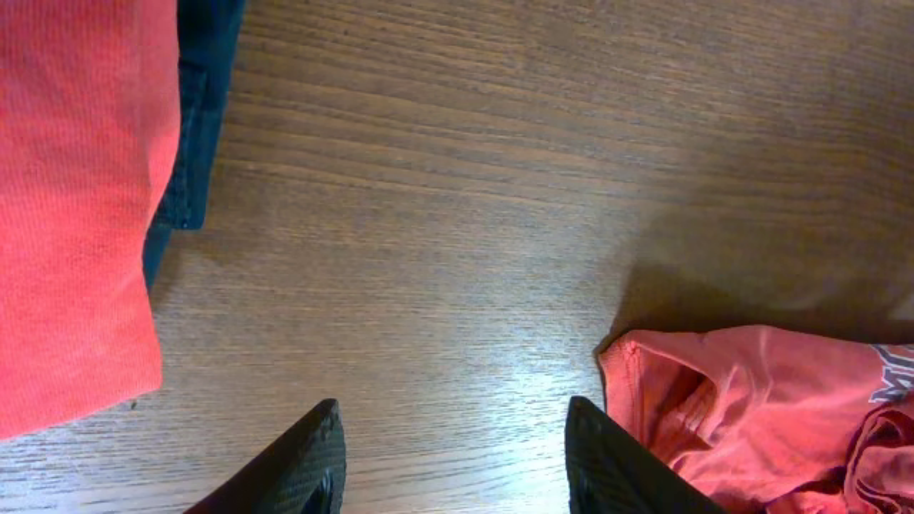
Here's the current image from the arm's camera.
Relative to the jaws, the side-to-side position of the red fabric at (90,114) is 2.7 inches left.
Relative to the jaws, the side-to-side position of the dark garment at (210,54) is 2.8 inches left.
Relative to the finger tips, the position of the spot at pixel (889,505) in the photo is lower.
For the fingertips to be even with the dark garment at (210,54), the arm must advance 3.0 inches.
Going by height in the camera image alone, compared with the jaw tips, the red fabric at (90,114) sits higher.
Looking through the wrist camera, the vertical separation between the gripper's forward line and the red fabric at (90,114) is 2.3 inches up.
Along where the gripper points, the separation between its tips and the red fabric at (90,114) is 0.8 inches.
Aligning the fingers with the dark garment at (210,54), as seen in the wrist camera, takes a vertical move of 2.6 inches up.
